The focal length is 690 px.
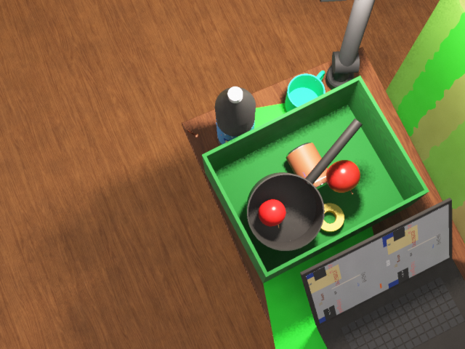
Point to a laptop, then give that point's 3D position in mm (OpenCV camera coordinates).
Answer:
(392, 289), at (371, 265, 1609)

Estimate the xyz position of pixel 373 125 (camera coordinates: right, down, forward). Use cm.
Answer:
(32.8, -11.4, 161.8)

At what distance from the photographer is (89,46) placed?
2.517 m

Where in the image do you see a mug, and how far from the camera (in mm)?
[304,89], 1731 mm

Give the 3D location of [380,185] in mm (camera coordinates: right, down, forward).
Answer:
(357, 25, 1676)

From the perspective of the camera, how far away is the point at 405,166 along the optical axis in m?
1.548

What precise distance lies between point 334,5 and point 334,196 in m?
1.115

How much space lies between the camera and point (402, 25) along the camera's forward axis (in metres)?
2.528

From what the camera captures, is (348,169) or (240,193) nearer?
(348,169)

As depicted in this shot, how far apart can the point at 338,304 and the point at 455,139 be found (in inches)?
26.92

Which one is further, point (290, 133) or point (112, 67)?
point (112, 67)

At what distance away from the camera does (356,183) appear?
156.1 centimetres

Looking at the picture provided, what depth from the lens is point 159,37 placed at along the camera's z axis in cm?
252.3

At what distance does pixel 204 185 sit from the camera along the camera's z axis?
94.27 inches

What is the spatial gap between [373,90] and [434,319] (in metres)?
0.571

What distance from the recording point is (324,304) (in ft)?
5.042

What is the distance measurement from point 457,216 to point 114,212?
3.699 feet

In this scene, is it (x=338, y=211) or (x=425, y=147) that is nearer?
(x=338, y=211)

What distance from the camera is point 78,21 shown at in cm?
254.0
